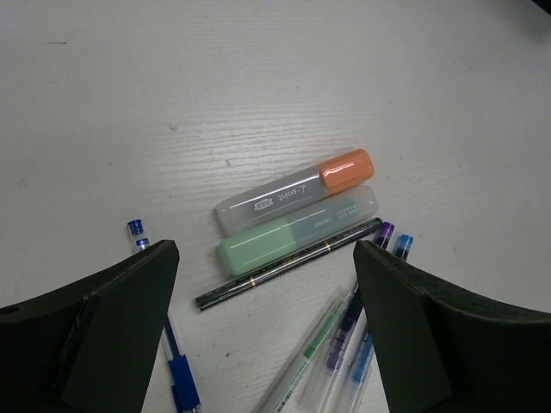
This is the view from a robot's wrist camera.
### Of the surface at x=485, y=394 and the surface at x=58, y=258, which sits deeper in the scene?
The surface at x=58, y=258

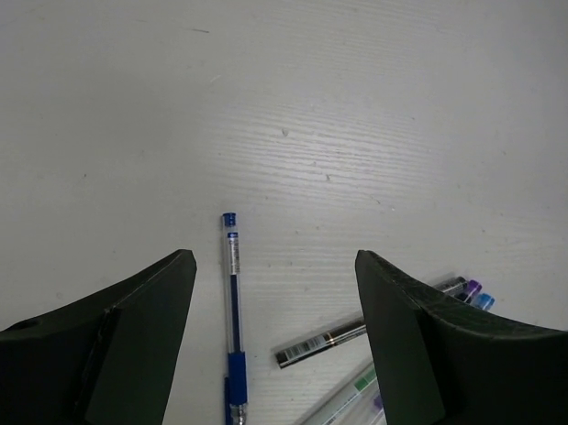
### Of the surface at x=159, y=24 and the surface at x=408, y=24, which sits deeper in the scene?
The surface at x=408, y=24

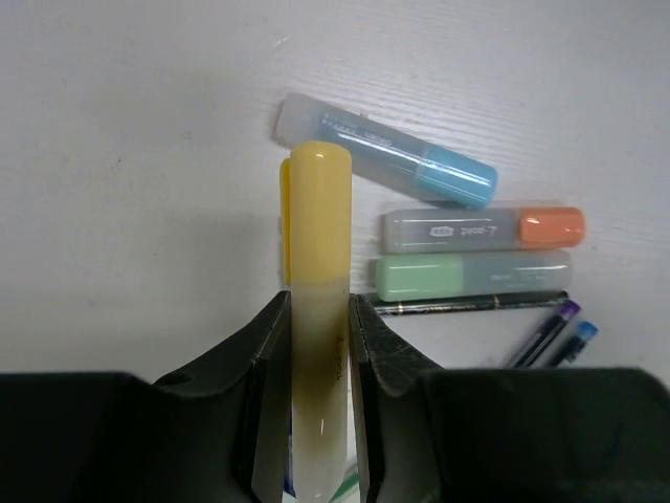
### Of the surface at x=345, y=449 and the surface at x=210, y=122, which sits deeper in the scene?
The surface at x=210, y=122

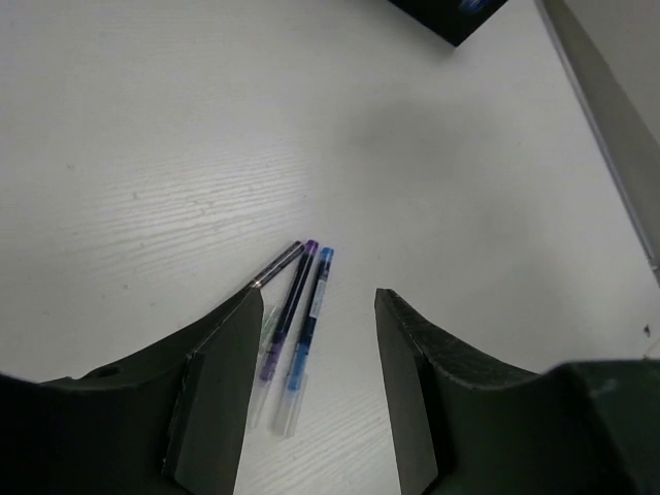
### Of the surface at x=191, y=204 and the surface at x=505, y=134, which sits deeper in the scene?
The surface at x=505, y=134

